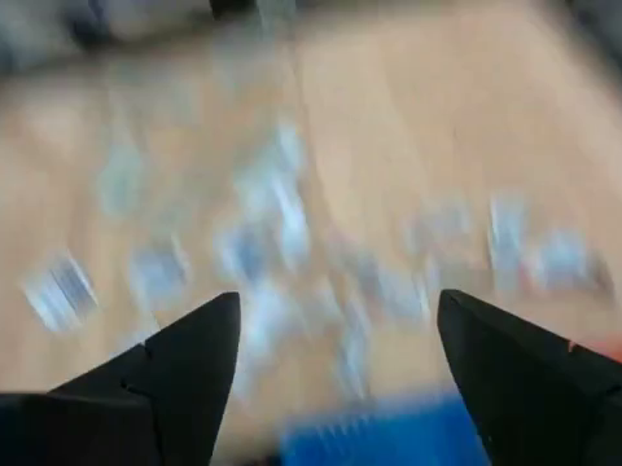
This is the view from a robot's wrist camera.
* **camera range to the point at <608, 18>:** 42.8 centimetres
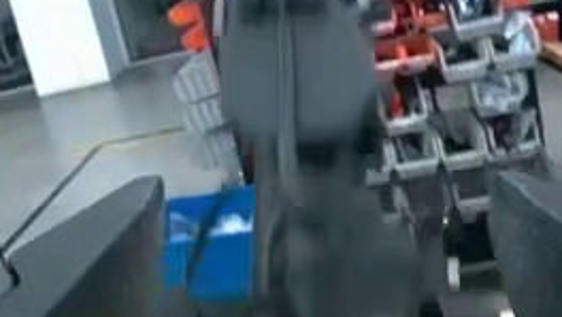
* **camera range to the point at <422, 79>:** 226.4 centimetres
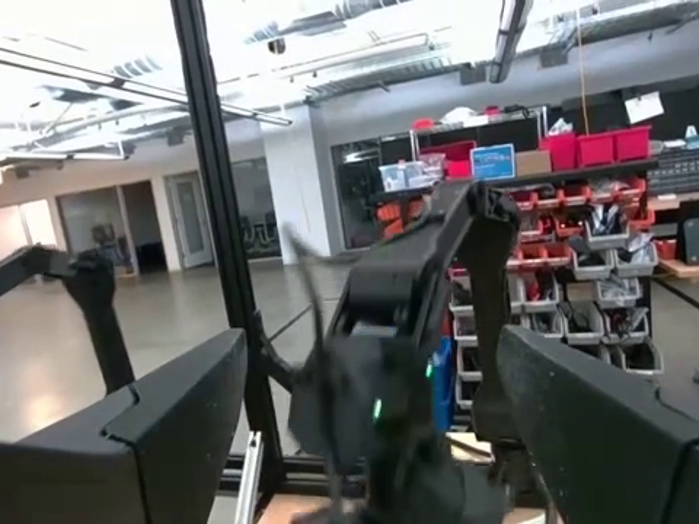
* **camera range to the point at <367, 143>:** 555.5 centimetres
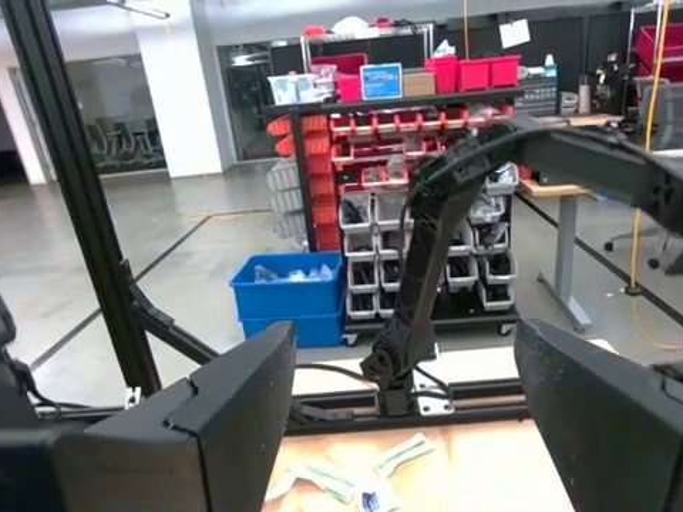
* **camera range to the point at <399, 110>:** 211.3 centimetres
